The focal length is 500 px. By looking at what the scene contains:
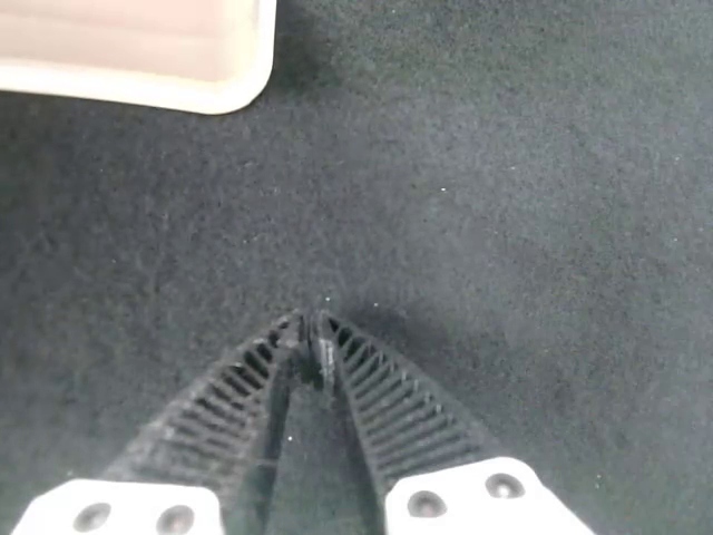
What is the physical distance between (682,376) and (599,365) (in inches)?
1.22

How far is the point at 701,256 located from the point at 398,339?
0.370 ft

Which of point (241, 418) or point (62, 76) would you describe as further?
point (62, 76)

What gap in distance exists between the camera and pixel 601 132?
17.6 centimetres

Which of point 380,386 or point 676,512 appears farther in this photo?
point 676,512

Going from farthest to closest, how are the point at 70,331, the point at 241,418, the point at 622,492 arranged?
the point at 622,492 → the point at 70,331 → the point at 241,418

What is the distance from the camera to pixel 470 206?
0.539ft

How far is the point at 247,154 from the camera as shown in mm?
154

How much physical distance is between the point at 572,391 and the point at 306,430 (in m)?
0.085

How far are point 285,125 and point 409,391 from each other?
0.306 ft

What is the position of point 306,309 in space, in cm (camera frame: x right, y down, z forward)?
(-1.3, 1.4, 15.1)

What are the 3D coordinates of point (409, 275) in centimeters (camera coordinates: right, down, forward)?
(1.8, 0.5, 15.8)

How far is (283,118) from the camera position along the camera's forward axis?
0.515 feet

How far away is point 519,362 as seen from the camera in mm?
161

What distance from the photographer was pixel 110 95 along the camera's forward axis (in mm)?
147

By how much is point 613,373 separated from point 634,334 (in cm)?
1.5

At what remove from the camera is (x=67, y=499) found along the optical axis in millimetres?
74

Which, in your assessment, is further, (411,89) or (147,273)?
(411,89)

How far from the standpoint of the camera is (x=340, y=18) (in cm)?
16.5

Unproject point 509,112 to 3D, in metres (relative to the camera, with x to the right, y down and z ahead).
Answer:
(0.054, -0.050, 0.171)

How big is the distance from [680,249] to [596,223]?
3.3 centimetres

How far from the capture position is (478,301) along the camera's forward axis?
16.1 cm

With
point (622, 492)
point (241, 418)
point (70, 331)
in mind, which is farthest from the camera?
point (622, 492)
